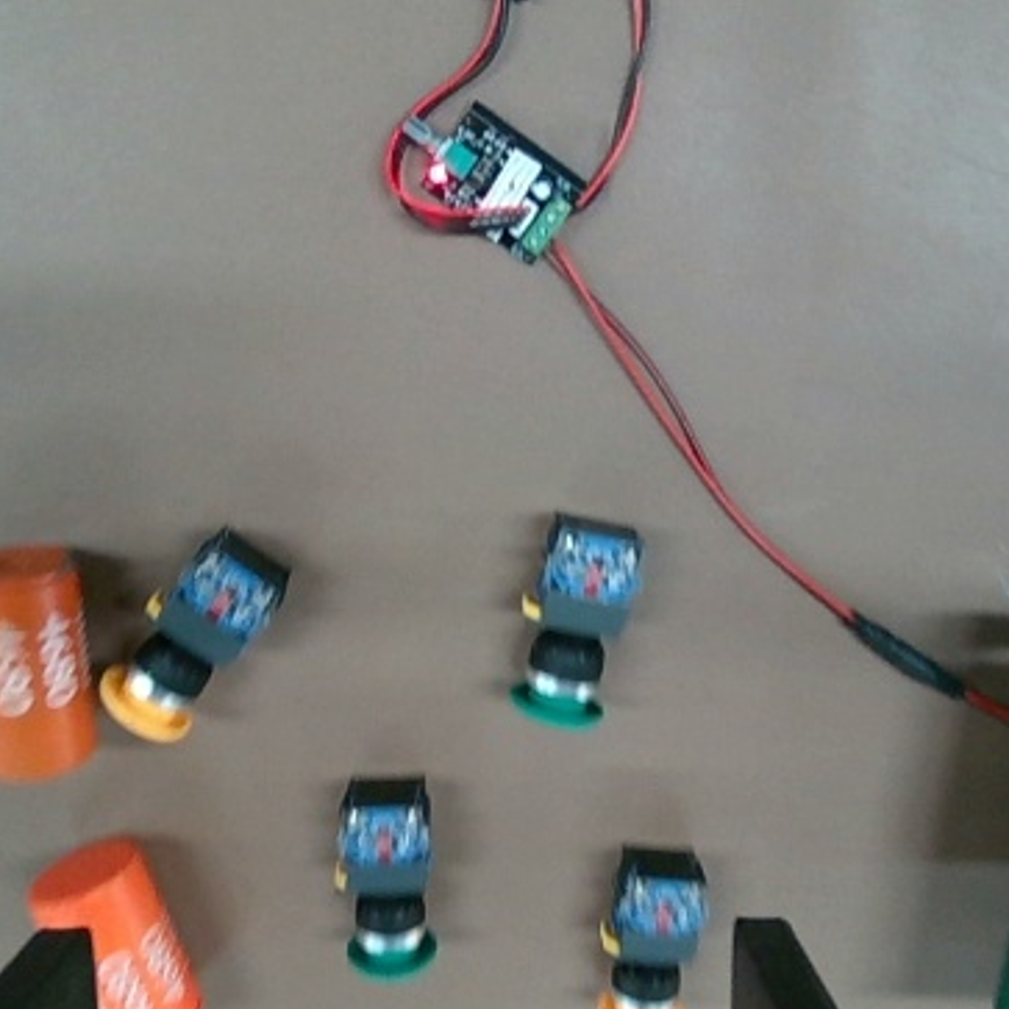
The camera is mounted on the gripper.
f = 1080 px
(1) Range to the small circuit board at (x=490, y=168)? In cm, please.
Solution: 37.3 cm
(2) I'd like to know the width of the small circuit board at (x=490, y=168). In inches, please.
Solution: 1.1 in
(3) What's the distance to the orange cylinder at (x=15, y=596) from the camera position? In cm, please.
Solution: 38.8 cm
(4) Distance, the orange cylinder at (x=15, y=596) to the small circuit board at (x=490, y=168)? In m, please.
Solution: 0.228 m
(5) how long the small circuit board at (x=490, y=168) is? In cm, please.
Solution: 5.0 cm
